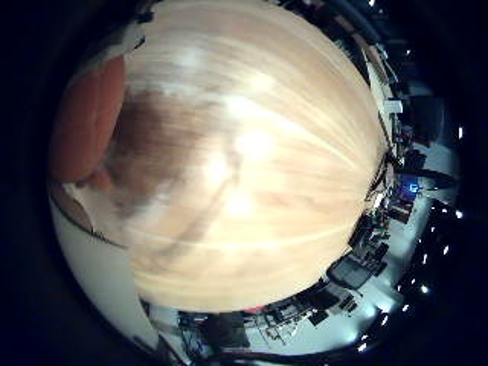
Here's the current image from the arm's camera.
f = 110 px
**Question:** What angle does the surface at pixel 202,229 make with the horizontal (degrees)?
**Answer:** 0

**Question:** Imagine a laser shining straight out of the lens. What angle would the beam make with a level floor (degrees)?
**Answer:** 67

